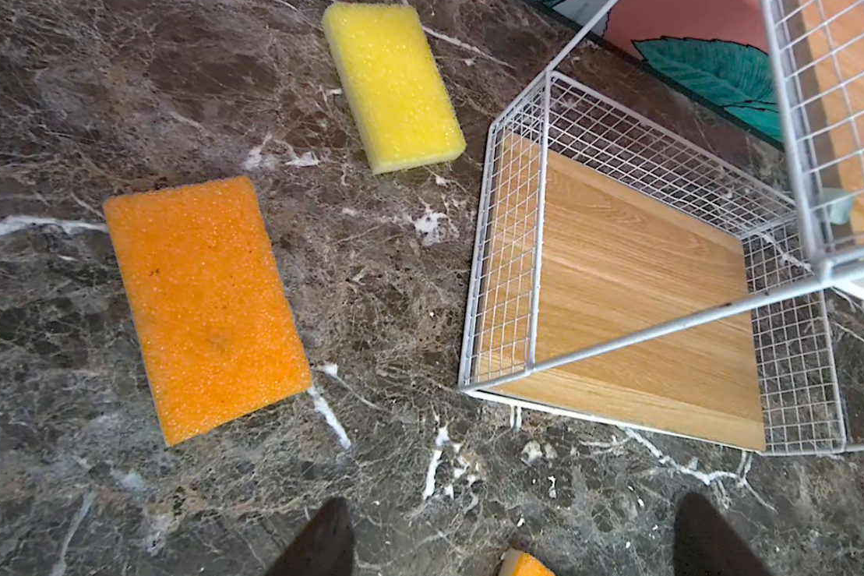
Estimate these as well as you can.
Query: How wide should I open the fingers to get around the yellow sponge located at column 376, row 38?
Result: 2.7 in
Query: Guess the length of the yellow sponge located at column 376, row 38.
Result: 4.6 in
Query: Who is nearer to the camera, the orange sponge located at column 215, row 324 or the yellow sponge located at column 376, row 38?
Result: the orange sponge
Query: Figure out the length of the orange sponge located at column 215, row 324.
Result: 4.5 in
